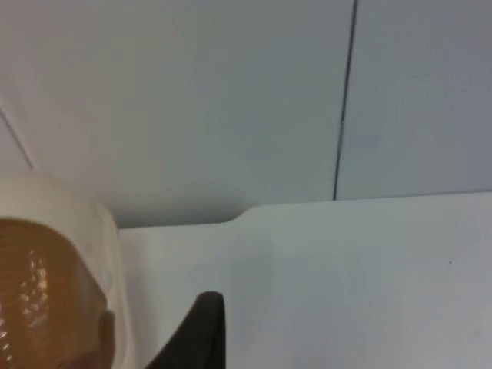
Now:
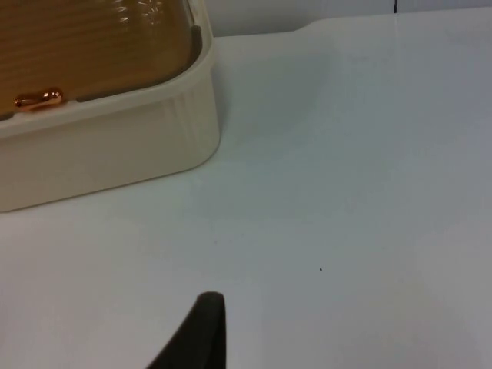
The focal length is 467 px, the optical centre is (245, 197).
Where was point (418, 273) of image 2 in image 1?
out of view
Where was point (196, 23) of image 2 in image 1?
[108, 306]
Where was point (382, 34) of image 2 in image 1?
[322, 233]
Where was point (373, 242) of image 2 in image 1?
out of view
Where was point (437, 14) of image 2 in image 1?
[378, 205]
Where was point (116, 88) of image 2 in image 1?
out of view
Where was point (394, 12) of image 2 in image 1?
[334, 199]
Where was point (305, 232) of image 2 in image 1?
out of view
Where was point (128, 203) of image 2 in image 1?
out of view
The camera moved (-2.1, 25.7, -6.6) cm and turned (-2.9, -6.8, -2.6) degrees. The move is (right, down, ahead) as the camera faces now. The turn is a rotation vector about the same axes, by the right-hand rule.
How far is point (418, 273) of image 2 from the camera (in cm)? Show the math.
In image 1: out of view, so can't triangulate
Estimated depth ≈ 42.1 cm
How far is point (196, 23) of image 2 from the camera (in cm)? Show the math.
In image 1: (108, 306)
Lens distortion: small
Corrected for the turn = (108, 306) rotated by (2.9, 6.8, 2.6) degrees = (163, 274)
Shift in y = 274 − 23 = 251 px
Pixels from centre = 274 − 197 = 77 px
Depth = (focal length × move down − pixels from centre × move ahead) ÷ shift = (467 × 25.7 − 77 × (-6.6)) ÷ 251 = (12001.9 − (-508.2)) ÷ 251 = 12510.1 ÷ 251 = 49.8 cm
